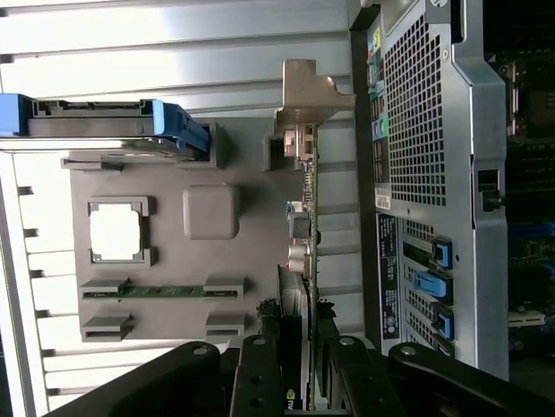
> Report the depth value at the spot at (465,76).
6.6 inches
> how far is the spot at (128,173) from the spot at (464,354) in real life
11.6 inches
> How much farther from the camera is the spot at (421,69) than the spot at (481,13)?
1.4 inches
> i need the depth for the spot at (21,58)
12.7 inches
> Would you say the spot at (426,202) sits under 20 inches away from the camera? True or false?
true
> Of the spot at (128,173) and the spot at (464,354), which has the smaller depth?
the spot at (464,354)
